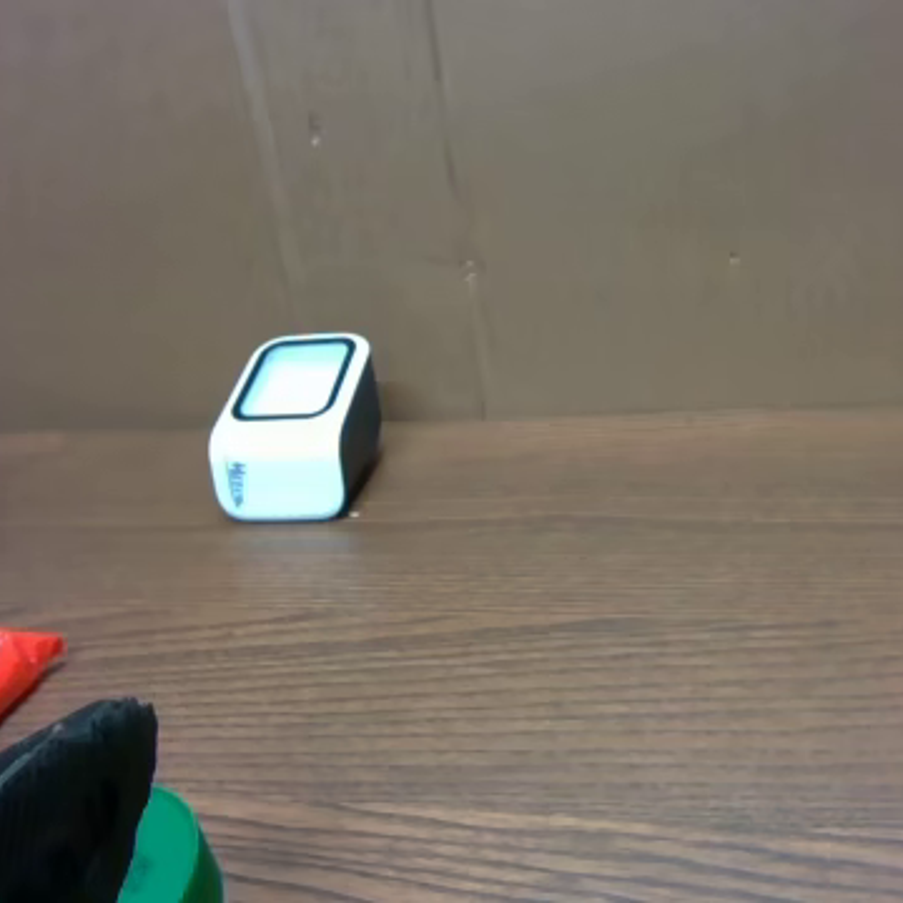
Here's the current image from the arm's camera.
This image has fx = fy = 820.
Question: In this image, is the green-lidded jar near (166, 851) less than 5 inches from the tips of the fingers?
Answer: no

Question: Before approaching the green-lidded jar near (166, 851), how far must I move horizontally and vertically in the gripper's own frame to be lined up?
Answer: left by 3.8 inches; down by 4.3 inches

